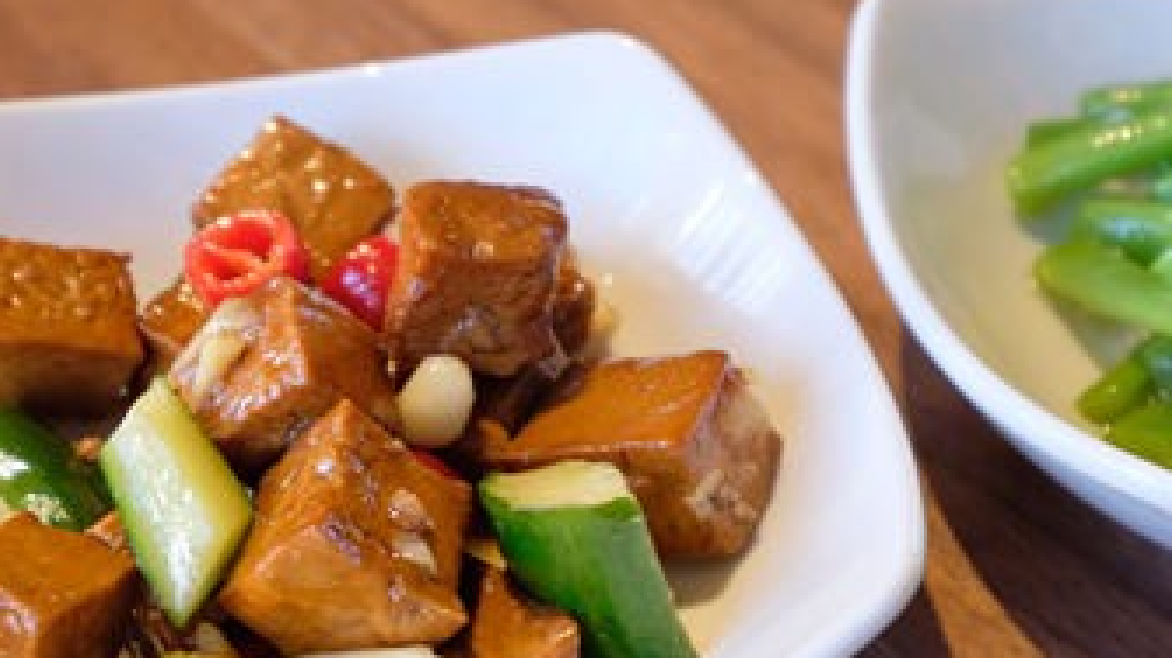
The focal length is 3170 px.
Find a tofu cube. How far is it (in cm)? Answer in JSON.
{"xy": [666, 446], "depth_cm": 35.6}
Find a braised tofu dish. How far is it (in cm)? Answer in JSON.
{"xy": [313, 495], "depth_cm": 34.4}
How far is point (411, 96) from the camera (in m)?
0.419
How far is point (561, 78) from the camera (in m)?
0.420
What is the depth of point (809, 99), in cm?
47.1
